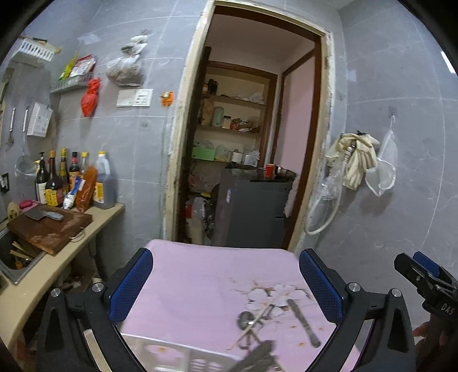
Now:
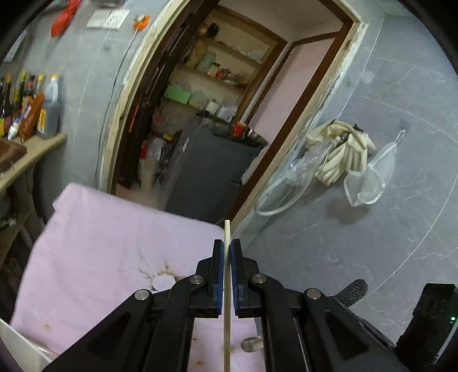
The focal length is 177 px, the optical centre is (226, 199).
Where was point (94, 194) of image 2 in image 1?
[178, 244]
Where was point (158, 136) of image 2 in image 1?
[197, 195]
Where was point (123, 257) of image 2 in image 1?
[220, 284]
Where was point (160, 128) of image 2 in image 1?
[197, 187]
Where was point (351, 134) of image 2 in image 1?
[357, 140]
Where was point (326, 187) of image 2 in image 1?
[355, 191]
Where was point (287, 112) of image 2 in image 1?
[303, 141]
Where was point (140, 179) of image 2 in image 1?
[190, 237]
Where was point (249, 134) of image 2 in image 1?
[279, 172]
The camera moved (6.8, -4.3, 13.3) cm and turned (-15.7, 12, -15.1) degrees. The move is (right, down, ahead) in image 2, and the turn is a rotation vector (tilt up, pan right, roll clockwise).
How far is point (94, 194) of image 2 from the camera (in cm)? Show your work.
Match in image 1: (178, 244)
Lens distortion: too large to triangulate
Estimated depth ≈ 36.3 cm
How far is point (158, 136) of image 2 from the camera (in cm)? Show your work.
Match in image 1: (197, 195)
Lens distortion: too large to triangulate
Estimated depth ≈ 159.9 cm
